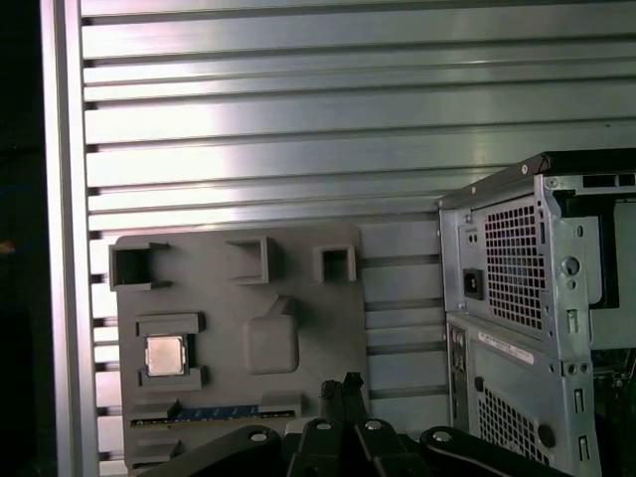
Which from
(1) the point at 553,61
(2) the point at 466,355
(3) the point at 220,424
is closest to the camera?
(2) the point at 466,355

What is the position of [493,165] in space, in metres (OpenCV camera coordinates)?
(0.164, -0.073, 0.364)

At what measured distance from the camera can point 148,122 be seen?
0.363 meters

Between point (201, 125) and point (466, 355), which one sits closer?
point (466, 355)

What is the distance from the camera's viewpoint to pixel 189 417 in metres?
0.329

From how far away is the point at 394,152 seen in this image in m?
0.363

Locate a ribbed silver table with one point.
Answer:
[249, 149]

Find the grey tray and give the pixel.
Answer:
(328,339)

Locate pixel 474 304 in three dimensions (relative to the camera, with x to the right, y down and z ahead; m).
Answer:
(0.129, 0.050, 0.321)

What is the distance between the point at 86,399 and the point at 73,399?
0.013m

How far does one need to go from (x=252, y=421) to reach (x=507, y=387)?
20.2cm

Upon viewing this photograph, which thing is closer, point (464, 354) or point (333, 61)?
point (464, 354)

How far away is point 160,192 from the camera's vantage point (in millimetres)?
361

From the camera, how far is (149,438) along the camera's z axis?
34.5 cm

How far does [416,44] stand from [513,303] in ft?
0.833

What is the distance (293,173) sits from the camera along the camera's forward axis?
0.362 m

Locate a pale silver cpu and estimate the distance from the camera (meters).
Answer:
(166, 354), 0.335 meters

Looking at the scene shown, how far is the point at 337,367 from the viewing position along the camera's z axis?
0.352 m

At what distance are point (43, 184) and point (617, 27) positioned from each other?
4.618 ft

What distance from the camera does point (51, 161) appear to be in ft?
1.175
